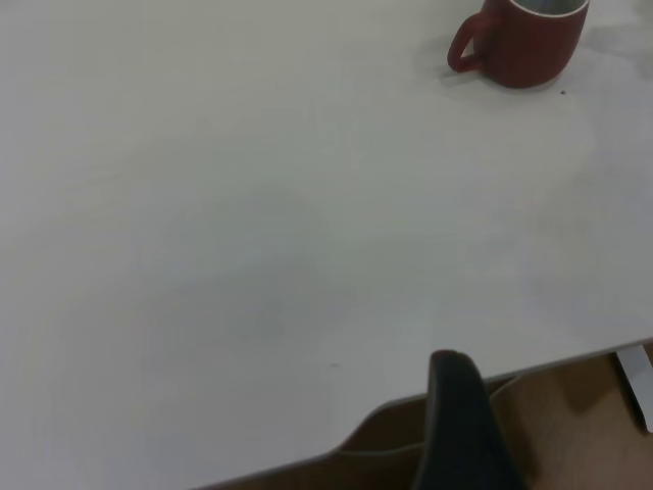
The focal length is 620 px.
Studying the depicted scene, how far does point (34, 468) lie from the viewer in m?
0.423

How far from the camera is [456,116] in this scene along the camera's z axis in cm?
57.3

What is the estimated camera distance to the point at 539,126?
1.873ft

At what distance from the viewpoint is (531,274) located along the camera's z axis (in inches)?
19.76

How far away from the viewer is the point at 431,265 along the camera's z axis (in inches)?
19.74

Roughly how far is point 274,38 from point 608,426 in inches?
39.21

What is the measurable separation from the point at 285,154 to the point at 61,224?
19.1 centimetres

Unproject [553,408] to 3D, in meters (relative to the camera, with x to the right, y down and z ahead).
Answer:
(0.426, 0.303, 1.221)

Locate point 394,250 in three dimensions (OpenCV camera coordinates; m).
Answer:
(0.049, -0.002, 0.506)

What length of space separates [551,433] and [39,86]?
1056 mm

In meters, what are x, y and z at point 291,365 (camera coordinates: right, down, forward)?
(-0.031, 0.084, 0.460)

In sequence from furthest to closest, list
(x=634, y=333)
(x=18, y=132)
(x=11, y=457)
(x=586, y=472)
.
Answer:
(x=586, y=472) → (x=18, y=132) → (x=634, y=333) → (x=11, y=457)

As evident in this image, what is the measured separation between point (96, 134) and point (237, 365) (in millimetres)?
247

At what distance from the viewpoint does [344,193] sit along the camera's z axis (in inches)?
20.86

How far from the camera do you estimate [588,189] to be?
1.777 feet

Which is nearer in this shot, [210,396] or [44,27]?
[210,396]

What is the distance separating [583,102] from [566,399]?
803mm

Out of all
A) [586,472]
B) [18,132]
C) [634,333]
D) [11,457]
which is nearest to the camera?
[11,457]

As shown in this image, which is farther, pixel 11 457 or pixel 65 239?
pixel 65 239

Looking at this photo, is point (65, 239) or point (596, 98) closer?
point (65, 239)

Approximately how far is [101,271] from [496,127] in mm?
361

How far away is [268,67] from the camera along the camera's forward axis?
1.938ft

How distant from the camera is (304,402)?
44.9cm
